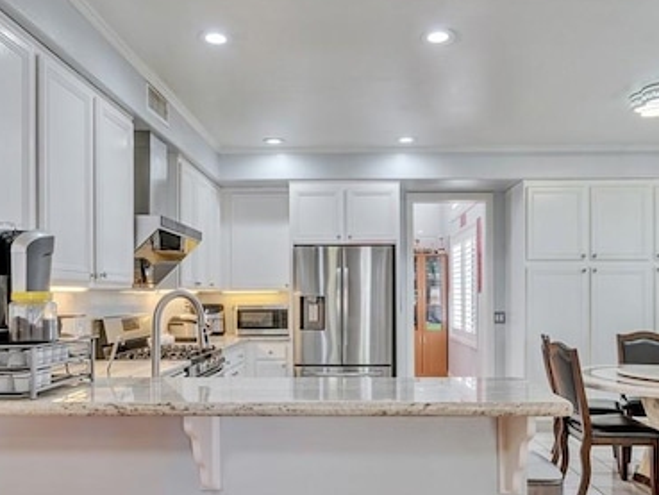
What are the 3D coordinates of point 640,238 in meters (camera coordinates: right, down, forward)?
(2.71, -0.07, 4.86)

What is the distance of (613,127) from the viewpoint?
4360 millimetres

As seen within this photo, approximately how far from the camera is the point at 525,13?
264 centimetres

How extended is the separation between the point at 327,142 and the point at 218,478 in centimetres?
367

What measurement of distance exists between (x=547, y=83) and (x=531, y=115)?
636 millimetres

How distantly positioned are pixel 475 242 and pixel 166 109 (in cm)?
368

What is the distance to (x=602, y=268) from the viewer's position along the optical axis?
16.0 ft

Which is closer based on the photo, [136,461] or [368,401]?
[368,401]

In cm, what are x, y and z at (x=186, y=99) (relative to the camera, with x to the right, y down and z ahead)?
(-93, -96, 385)

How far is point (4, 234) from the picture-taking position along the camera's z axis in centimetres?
146

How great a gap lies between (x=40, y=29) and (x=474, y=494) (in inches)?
89.1

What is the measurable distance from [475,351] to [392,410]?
499cm

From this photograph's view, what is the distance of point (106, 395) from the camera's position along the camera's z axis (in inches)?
53.4

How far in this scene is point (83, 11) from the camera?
103 inches

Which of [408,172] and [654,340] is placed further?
[408,172]

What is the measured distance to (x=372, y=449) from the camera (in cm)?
151

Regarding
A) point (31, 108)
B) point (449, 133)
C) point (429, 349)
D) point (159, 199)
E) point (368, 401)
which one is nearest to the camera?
point (368, 401)

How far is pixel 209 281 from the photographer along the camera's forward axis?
4.75m

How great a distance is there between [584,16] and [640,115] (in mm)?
1600

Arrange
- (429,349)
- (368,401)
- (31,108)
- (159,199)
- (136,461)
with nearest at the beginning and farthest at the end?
(368,401) → (136,461) → (31,108) → (159,199) → (429,349)

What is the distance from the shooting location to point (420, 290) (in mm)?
8254

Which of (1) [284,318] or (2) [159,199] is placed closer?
(2) [159,199]

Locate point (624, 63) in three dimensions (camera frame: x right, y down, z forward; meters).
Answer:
(1.63, -1.01, 3.17)
